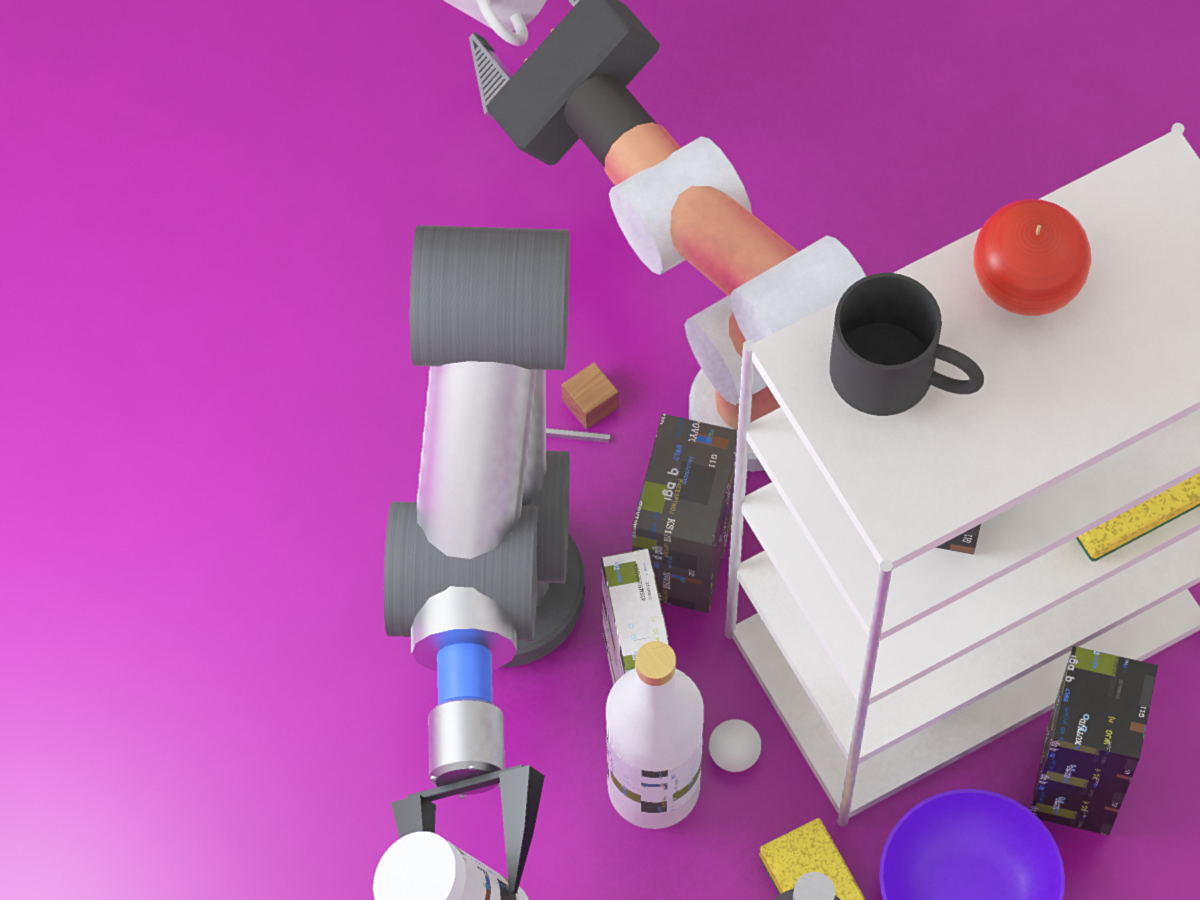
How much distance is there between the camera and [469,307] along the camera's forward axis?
272.9 centimetres

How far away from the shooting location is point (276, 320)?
10.535 feet

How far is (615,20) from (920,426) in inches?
25.45

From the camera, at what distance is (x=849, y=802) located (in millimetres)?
2969

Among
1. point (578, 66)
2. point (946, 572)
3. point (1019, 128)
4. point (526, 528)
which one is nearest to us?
point (946, 572)

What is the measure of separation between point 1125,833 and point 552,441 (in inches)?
23.09

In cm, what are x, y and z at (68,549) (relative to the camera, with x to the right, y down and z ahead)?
(-45.0, 8.4, 312.9)

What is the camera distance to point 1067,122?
328.1cm

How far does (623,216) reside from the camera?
3.001 metres

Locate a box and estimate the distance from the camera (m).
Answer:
(687,509), 2.970 m

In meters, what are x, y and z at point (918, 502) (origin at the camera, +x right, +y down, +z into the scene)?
(0.217, 0.036, 2.518)

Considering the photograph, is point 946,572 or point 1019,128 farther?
point 1019,128

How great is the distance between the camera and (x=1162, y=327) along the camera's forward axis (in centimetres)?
256.8

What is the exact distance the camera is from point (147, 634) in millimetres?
3098

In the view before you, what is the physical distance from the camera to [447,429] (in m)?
2.795

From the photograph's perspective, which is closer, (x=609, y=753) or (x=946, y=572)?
(x=946, y=572)

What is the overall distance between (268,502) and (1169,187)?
897 mm

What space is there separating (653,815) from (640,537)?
0.226 metres
